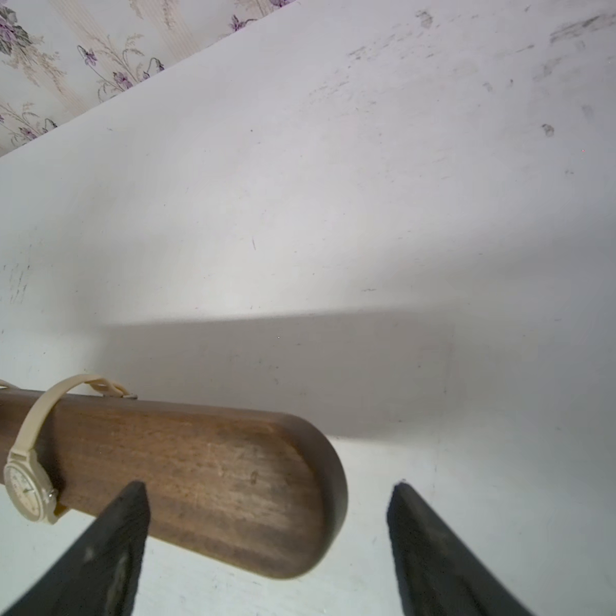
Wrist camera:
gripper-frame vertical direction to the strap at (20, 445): Down.
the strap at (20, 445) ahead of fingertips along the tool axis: 6.1cm.
